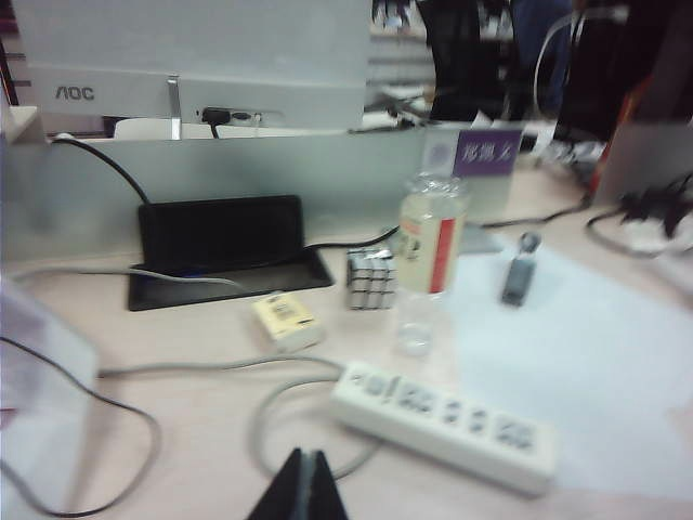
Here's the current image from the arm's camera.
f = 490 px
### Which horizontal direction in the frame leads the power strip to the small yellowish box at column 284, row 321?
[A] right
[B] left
[B] left

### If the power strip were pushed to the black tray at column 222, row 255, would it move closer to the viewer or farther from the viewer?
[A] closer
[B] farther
[B] farther

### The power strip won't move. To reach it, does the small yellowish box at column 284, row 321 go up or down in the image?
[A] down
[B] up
[A] down

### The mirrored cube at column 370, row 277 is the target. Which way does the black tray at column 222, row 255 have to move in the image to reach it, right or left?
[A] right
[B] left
[A] right

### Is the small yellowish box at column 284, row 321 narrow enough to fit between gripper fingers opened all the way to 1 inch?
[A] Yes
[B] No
[B] No

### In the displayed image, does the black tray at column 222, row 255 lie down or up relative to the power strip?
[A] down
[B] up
[B] up

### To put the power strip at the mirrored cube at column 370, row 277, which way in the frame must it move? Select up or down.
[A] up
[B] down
[A] up

